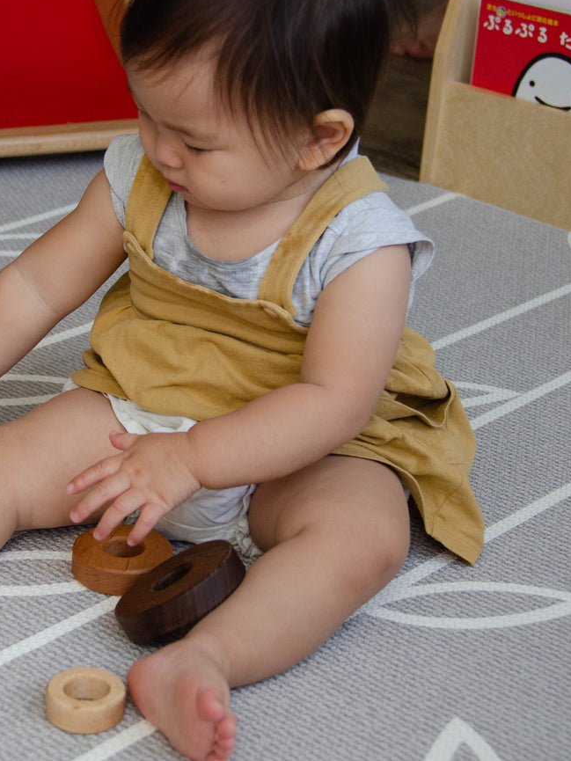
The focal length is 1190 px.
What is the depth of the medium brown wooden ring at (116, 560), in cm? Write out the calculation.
Opposite edges: (72, 555), (172, 555)
Physical span ≈ 5.9 cm
Apparent span = 172 - 72 = 100 px
Distance from the camera = focal length * physical span / apparent span = 1190 * 5.9 / 100 = 70.2 cm
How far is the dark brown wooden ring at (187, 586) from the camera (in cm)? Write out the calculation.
Opposite edges: (123, 631), (238, 555)
Physical span ≈ 7.5 cm
Apparent span = sqrt((238 - 123)^2 + (631 - 555)^2) = 138 px
Distance from the camera = focal length * physical span / apparent span = 1190 * 7.5 / 138 = 64.7 cm
